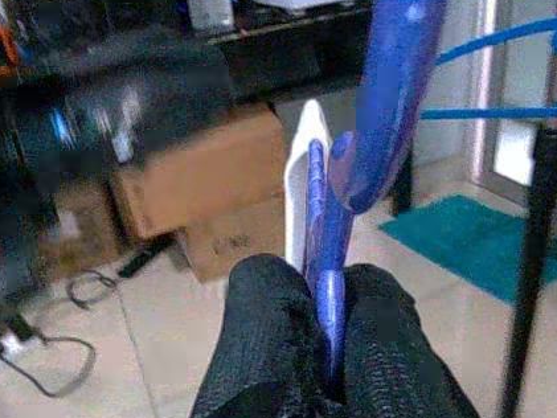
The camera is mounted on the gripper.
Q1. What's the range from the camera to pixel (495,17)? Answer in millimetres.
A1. 1476

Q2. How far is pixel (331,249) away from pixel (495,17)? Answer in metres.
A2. 1.604

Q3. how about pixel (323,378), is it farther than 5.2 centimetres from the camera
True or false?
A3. true

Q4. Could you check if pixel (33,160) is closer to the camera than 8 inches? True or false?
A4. true

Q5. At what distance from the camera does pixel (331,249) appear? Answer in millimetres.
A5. 78

